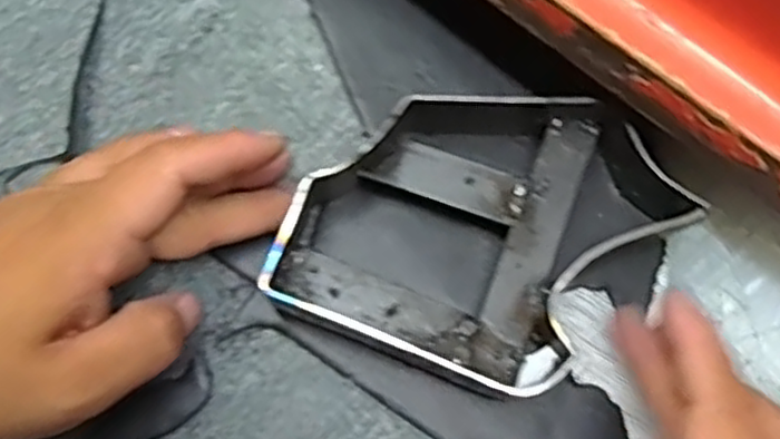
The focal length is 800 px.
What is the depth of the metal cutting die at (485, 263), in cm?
29.1
